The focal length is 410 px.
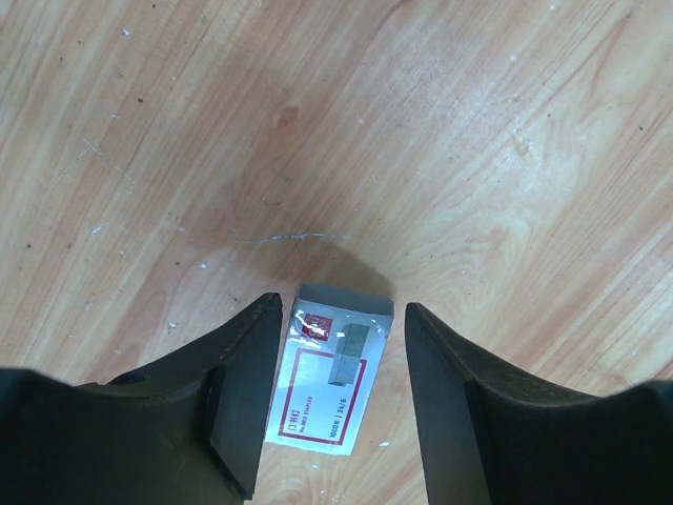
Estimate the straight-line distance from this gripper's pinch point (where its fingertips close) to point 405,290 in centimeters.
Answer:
3.0

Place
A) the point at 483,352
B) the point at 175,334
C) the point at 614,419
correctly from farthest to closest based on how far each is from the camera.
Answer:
1. the point at 175,334
2. the point at 483,352
3. the point at 614,419

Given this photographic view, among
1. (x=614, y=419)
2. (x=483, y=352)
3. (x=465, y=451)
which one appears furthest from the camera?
(x=483, y=352)

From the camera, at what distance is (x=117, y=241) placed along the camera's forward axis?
0.15 metres

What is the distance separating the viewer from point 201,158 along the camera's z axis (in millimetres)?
145

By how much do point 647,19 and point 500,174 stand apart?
6.7 cm

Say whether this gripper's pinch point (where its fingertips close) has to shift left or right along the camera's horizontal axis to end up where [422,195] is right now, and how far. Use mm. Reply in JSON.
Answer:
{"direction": "right", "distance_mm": 30}

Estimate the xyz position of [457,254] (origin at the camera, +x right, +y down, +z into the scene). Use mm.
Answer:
(45, -1, 160)

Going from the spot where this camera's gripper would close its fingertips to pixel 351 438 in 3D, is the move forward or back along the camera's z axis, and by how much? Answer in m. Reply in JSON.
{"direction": "forward", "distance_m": 0.020}

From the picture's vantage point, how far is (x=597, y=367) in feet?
0.59

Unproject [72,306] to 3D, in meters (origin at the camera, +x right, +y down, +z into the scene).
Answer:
(-0.107, 0.020, 0.161)

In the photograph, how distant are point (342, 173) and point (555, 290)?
9.9cm

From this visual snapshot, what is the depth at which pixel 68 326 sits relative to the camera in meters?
0.16

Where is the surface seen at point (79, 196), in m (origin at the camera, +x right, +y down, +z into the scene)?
(-0.095, -0.022, 0.147)

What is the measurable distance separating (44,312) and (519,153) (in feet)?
0.63

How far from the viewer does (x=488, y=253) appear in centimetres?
16.0

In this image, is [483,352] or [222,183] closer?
[483,352]

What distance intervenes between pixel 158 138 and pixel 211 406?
103 mm

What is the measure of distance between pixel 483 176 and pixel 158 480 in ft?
0.44

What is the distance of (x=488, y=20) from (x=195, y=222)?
0.12m

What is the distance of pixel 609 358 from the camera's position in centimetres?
17.8

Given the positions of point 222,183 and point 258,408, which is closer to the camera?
point 258,408

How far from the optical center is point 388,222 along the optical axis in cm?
15.5

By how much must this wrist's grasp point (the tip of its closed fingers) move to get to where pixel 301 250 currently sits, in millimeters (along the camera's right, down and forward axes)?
(-15, -21, 8)

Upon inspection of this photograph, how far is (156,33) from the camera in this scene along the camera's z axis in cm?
13.1

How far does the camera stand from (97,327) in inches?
6.47

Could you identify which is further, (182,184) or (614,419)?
(182,184)
